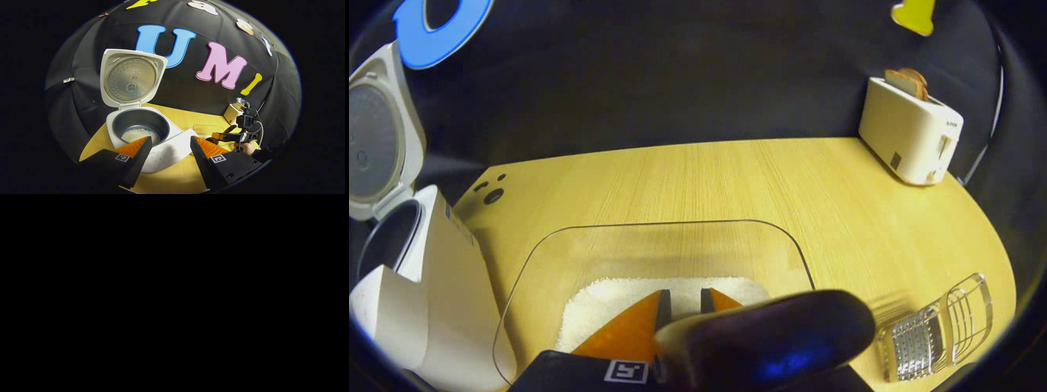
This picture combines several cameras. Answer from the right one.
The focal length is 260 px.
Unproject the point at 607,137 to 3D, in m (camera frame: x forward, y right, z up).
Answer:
(0.451, -0.172, 0.129)

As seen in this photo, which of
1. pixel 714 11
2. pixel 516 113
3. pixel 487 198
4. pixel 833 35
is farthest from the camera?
pixel 487 198

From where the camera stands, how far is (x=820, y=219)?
32.2 cm

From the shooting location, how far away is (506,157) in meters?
0.453

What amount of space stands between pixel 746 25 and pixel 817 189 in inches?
12.02

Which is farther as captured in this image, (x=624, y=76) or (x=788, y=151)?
(x=788, y=151)

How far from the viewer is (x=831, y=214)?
12.86 inches

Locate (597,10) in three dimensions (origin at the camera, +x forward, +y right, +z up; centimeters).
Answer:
(22.4, -12.5, 27.7)

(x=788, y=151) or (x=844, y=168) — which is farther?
(x=788, y=151)

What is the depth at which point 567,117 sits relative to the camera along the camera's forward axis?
15.43 inches

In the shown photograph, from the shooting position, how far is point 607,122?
420 mm

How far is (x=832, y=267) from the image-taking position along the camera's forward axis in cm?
26.0

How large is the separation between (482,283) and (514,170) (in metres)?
0.395

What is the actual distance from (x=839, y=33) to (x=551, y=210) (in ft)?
1.948

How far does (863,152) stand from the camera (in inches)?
17.65

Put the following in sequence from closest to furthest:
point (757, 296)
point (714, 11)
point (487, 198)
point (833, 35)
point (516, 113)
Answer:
point (757, 296) → point (714, 11) → point (833, 35) → point (516, 113) → point (487, 198)

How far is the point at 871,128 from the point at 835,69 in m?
0.168

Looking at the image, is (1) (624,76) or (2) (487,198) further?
(2) (487,198)

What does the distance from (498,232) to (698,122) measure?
0.427m

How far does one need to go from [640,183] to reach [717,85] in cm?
22.4

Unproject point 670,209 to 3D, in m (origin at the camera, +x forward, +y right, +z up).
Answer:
(0.357, -0.039, -0.022)

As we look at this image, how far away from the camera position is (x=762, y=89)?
15.16 inches

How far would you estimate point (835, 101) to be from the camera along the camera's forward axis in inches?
16.15
